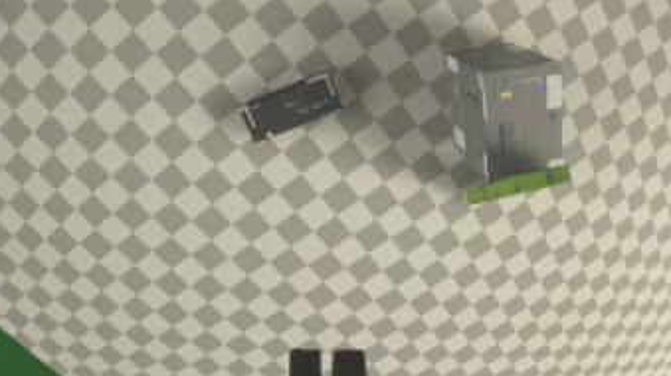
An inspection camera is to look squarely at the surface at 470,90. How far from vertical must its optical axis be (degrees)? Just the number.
90
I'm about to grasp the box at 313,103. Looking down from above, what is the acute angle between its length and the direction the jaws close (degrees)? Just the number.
24
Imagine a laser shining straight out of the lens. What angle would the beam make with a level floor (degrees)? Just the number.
64
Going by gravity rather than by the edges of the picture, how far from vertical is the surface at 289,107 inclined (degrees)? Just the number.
90
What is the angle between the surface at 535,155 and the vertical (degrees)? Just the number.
90
